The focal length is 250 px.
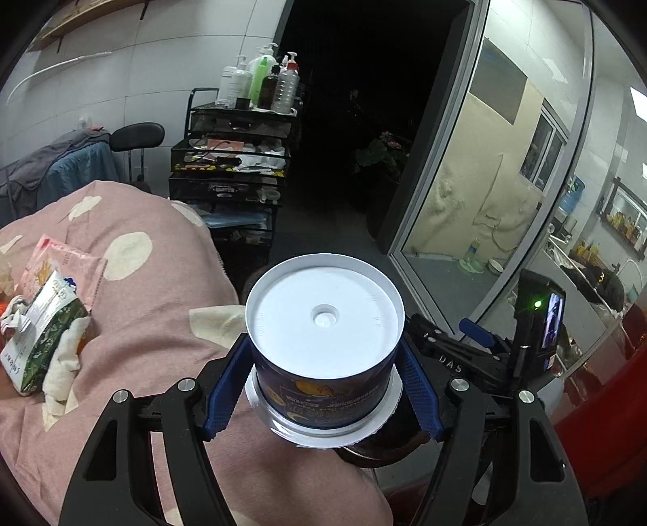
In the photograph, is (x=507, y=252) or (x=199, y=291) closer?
(x=199, y=291)

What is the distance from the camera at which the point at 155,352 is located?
5.59 inches

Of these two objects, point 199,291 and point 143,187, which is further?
point 143,187

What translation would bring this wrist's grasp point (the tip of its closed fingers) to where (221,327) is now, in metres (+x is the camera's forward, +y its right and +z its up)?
(0.052, -0.082, -0.010)

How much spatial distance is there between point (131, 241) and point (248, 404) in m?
0.227

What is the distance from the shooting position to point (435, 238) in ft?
5.597

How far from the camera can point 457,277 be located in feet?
5.625

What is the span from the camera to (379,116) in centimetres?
253.7

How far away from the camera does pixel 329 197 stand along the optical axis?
2437mm

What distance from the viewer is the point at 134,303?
176 mm

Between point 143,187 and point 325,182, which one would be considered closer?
point 143,187

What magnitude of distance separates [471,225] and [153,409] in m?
2.105

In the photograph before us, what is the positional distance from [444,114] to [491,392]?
1.516 meters

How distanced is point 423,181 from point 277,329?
5.102 feet

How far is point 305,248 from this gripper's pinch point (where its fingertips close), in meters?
1.494

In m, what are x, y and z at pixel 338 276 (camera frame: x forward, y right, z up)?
(0.112, 0.006, -0.002)

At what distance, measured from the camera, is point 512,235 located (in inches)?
75.55

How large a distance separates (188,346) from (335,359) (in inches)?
4.96

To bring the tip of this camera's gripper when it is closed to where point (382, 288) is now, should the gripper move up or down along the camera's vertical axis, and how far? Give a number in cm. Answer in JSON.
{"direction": "up", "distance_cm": 2.7}

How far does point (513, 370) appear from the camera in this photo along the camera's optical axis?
0.135m

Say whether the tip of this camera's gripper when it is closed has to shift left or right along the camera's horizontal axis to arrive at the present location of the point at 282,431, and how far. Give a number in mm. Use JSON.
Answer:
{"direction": "left", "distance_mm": 21}

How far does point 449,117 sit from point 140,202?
1.540m

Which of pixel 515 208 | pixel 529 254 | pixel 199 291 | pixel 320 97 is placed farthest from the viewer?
pixel 320 97

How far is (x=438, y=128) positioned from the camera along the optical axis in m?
1.180

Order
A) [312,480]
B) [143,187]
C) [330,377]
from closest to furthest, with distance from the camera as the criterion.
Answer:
[330,377], [312,480], [143,187]

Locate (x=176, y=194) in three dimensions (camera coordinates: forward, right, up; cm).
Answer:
(56.8, -40.5, 21.0)

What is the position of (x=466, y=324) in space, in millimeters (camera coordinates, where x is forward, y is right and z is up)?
(274, 180, -67)
